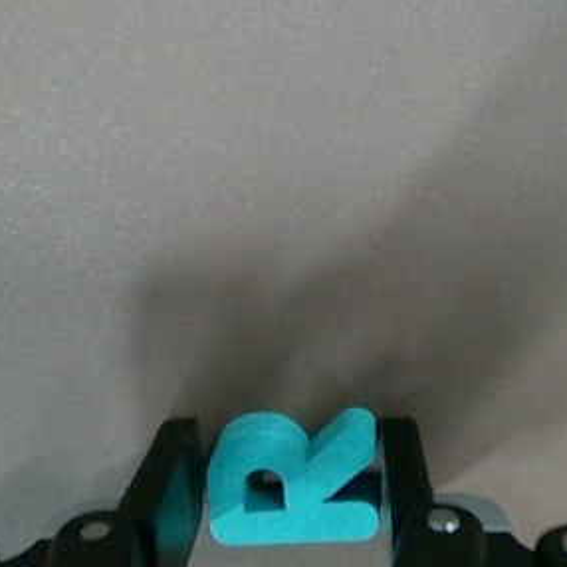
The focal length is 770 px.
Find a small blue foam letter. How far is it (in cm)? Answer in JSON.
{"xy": [264, 443], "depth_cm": 15.0}
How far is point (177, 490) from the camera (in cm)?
13.4
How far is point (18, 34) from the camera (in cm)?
14.0
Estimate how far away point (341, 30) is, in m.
0.140
